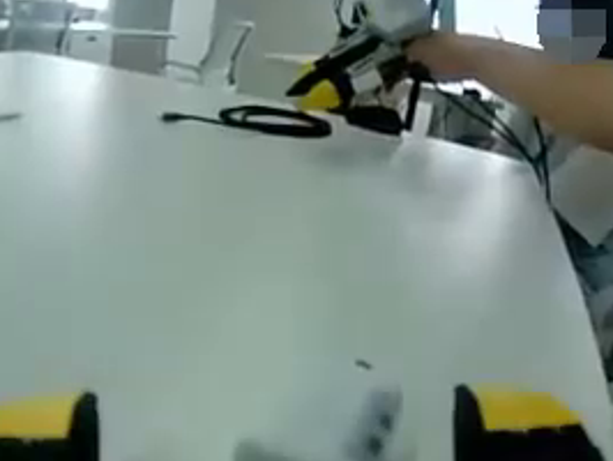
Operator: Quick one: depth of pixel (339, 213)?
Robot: Maybe 37.4 centimetres.
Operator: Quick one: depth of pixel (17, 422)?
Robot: Maybe 8.2 centimetres.
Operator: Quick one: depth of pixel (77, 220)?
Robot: Maybe 27.8 centimetres.
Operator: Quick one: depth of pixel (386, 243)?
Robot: Maybe 33.6 centimetres.
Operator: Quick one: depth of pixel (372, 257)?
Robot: Maybe 31.1 centimetres.
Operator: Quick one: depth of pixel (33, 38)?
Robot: Maybe 227.6 centimetres.
